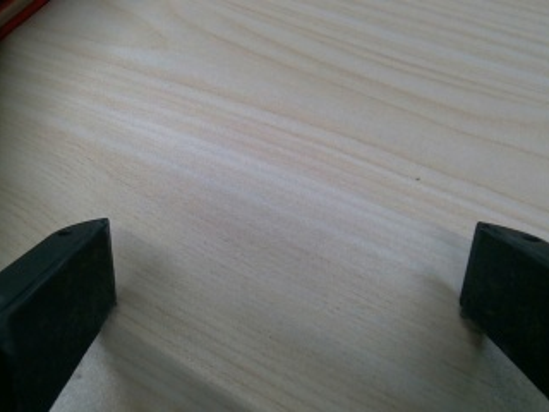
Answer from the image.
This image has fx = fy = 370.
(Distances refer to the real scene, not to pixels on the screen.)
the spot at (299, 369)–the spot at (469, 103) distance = 11 cm
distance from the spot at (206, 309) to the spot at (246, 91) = 8 cm
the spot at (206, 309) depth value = 10 cm
